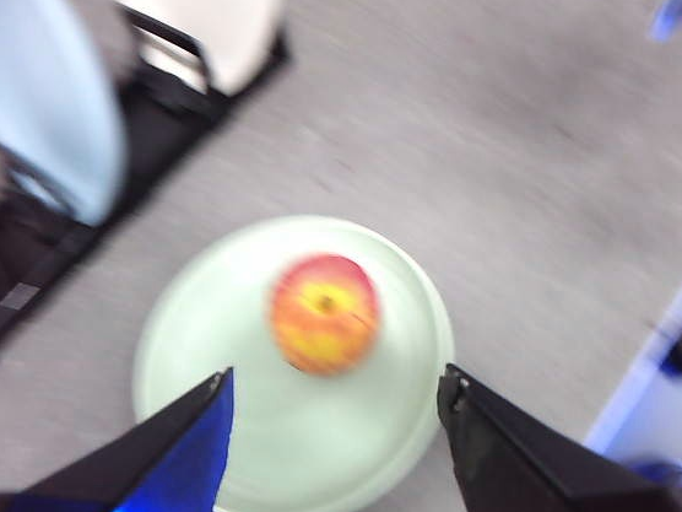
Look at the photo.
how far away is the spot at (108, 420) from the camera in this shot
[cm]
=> 38.3
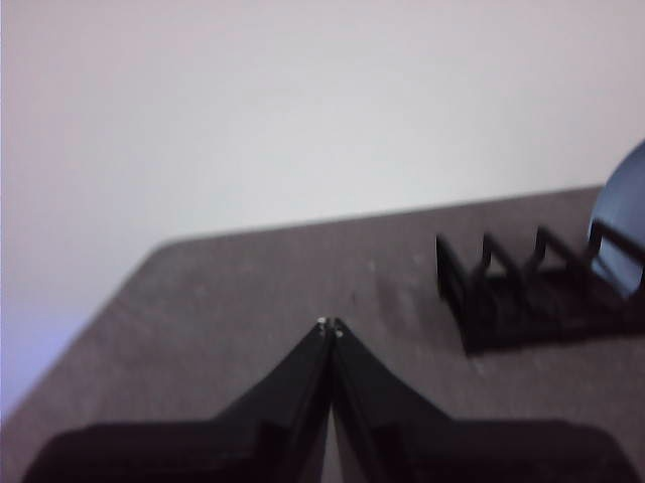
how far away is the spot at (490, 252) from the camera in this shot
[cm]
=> 49.7
